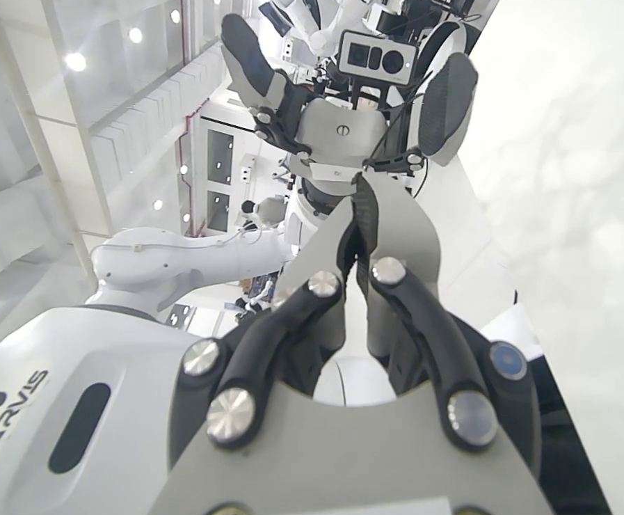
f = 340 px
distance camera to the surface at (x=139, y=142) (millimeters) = 4874
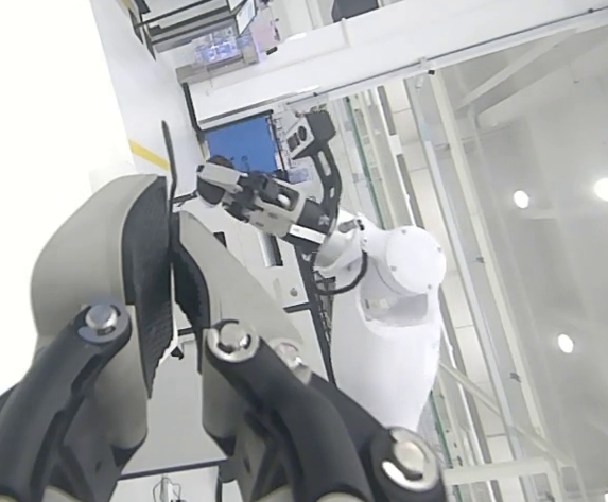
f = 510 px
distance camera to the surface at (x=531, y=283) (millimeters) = 4877
